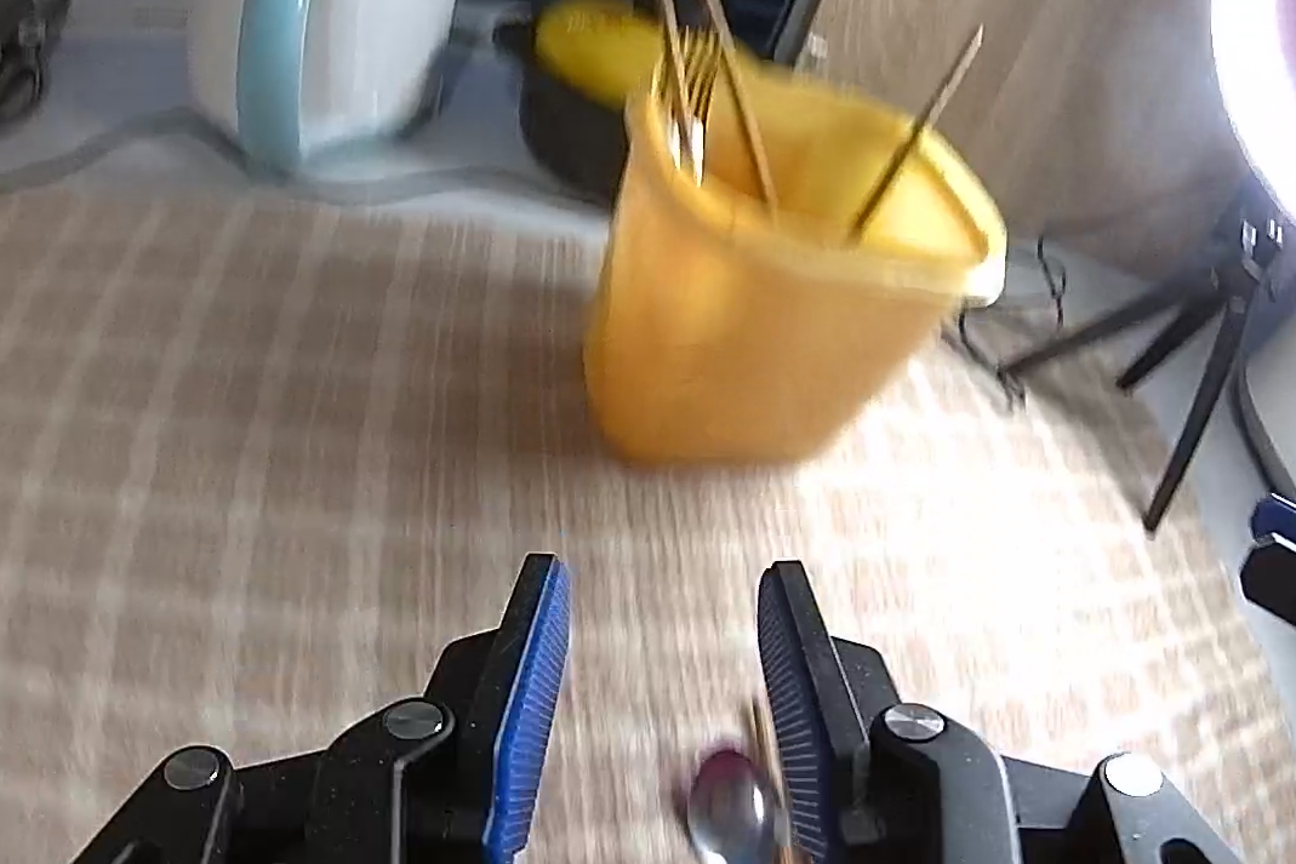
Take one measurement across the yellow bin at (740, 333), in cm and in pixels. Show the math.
Actual size ≈ 16.9 cm
Opposite edges: (768, 462), (833, 87)
Apparent size = √((833 − 768)² + (462 − 87)²) = 381 px
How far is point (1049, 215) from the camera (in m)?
0.614
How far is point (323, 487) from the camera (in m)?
0.269
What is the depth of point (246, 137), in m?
0.321
